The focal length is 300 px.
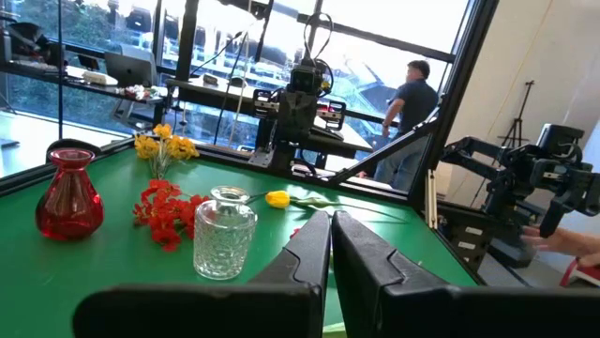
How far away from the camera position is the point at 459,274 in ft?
1.701

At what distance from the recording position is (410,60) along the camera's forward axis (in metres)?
3.227

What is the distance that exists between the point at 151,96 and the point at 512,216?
2037 mm

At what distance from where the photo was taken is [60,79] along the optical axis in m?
1.779

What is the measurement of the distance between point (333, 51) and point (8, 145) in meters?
3.017

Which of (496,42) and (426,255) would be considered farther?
(496,42)

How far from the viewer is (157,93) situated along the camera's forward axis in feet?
6.823

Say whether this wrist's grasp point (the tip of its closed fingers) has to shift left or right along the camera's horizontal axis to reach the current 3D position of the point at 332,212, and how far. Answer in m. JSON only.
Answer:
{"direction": "right", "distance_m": 0.052}

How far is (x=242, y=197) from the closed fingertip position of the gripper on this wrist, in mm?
262

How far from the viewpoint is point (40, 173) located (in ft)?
1.577

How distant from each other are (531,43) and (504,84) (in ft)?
1.380

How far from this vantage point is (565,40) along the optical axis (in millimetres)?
2918

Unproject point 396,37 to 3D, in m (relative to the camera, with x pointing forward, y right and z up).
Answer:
(3.135, 0.966, 1.400)

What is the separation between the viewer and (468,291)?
35 mm

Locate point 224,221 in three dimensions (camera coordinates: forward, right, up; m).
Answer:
(0.335, -0.087, -0.054)

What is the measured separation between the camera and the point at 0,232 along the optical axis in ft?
1.160

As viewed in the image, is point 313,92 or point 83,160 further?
point 313,92

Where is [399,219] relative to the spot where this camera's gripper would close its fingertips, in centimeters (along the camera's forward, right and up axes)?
(59.0, 21.3, -8.9)

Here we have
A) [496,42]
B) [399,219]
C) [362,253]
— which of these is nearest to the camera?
[362,253]

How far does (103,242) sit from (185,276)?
119 mm

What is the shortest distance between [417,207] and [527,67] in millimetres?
3129

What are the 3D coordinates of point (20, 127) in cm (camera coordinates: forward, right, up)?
(289.0, -271.9, 43.2)

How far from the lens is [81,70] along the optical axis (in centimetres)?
211.6

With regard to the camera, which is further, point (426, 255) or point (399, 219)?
point (399, 219)

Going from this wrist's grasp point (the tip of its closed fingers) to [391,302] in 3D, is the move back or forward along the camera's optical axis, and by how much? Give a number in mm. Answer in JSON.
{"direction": "back", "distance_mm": 57}

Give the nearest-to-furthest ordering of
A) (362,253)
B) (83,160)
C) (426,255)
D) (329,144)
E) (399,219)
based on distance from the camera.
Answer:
(362,253)
(83,160)
(426,255)
(399,219)
(329,144)

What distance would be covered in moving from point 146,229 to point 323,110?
37.5cm
